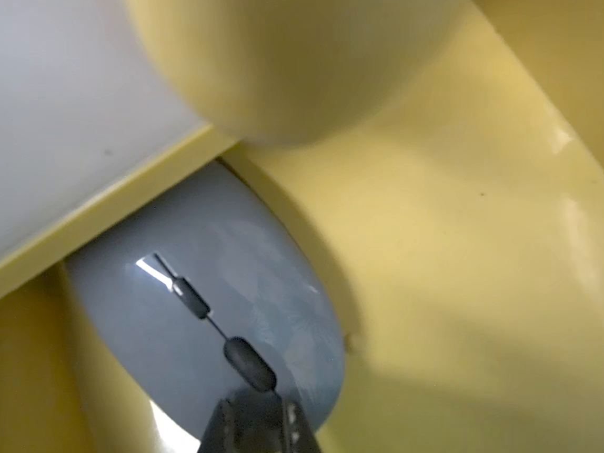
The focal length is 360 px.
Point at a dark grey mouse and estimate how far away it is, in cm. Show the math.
Location: (200, 275)
Edge pixels: (137, 381), (308, 263)
Size in pixels = √((308 - 137)² + (381 - 263)²) = 208 px
Physical size ≈ 5.6 cm
Depth = focal length · physical size / size in pixels = 360 · 5.6 / 208 = 9.7 cm
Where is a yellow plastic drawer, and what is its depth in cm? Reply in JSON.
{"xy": [554, 400], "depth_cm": 10.7}
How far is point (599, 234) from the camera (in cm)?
11.4
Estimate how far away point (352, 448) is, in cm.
11.4
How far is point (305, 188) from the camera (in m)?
0.129
